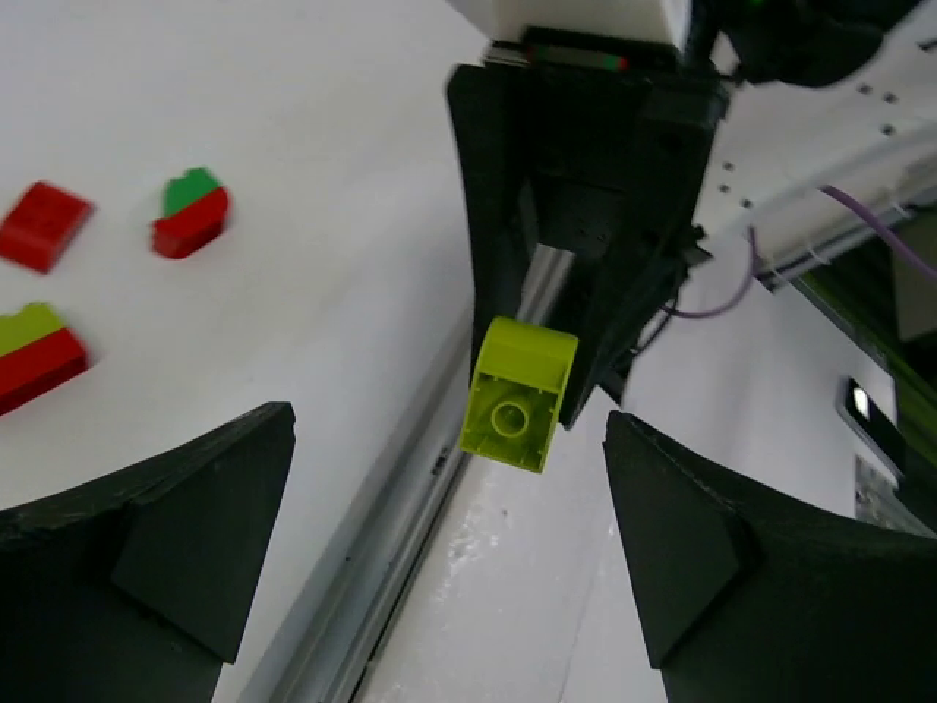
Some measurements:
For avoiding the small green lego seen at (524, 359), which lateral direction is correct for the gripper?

Left.

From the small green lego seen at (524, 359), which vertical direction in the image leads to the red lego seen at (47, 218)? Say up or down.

Up.

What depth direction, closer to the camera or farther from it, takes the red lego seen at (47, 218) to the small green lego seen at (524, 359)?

Closer.

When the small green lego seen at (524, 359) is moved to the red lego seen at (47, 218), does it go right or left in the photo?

Left.

